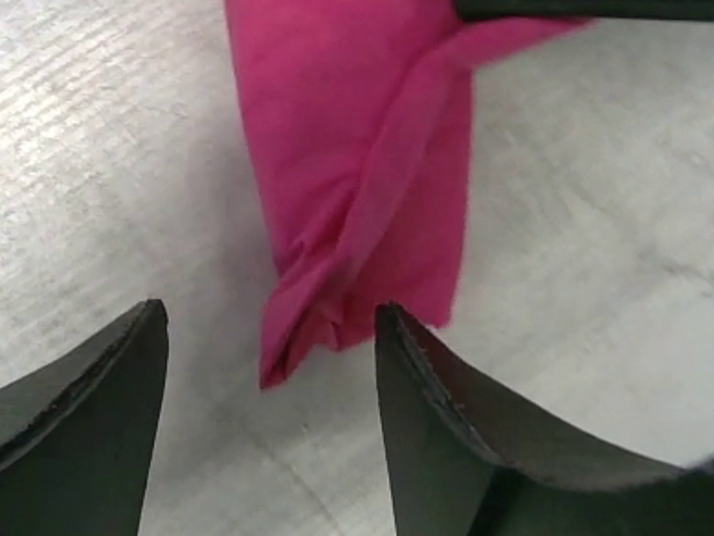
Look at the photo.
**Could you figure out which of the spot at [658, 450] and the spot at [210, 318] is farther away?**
The spot at [658, 450]

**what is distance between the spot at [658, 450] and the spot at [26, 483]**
7.2 inches

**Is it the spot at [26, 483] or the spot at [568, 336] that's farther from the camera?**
The spot at [568, 336]

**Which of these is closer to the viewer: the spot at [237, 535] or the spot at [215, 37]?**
The spot at [215, 37]

